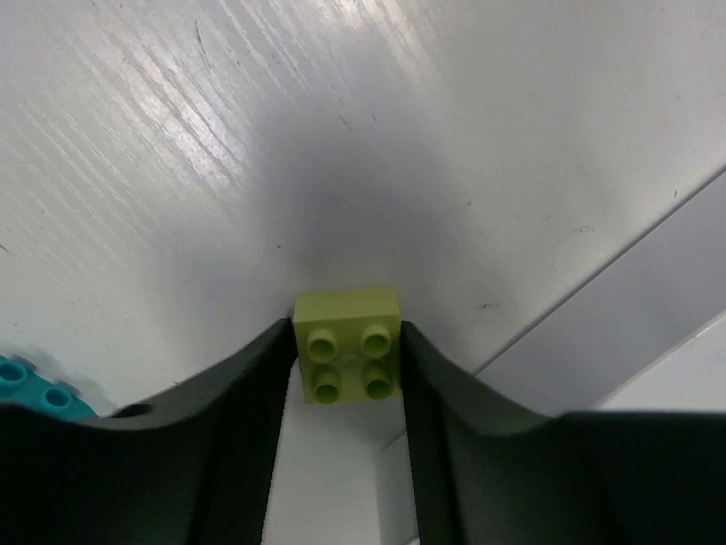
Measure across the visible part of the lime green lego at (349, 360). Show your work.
Real size ~ 3.6 cm
Edge pixels: (344, 290), (352, 399)
Size in the image = sqrt((352 - 344)**2 + (399 - 290)**2) = 109 px
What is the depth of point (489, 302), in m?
0.15
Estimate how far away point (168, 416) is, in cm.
7.1
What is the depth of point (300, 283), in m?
0.14
